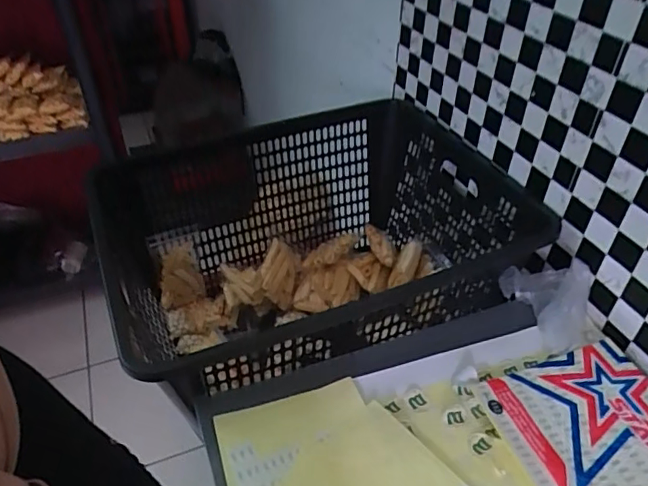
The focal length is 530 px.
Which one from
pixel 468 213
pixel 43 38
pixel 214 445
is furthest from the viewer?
pixel 43 38

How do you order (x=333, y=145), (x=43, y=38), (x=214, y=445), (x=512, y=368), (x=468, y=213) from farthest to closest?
(x=43, y=38) → (x=333, y=145) → (x=468, y=213) → (x=512, y=368) → (x=214, y=445)

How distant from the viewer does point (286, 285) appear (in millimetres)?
966

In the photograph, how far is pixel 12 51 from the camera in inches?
48.36

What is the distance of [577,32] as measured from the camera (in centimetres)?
61.2

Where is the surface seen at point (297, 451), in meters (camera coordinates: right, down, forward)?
(-0.028, 0.216, 0.547)

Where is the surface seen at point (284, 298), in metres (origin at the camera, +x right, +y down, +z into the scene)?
(-0.069, 0.098, 0.925)

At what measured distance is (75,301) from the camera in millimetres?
1699

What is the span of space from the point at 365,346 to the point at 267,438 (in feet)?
0.557

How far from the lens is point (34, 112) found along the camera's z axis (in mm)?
1283

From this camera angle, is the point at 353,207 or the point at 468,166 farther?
the point at 353,207

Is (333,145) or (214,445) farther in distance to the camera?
(333,145)

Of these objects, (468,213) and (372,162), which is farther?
(372,162)

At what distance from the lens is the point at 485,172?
0.835 m

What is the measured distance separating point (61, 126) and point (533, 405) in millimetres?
1264

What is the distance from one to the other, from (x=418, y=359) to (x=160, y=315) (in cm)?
44.6

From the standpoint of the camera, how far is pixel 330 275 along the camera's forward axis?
2.993ft

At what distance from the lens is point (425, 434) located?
0.566m

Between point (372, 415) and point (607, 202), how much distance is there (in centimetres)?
37.2

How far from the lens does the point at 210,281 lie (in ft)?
3.118

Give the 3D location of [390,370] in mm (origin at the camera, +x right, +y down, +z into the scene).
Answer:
(77, 148, 617)

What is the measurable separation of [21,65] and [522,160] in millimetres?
1165

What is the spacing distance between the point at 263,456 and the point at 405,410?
0.532 ft
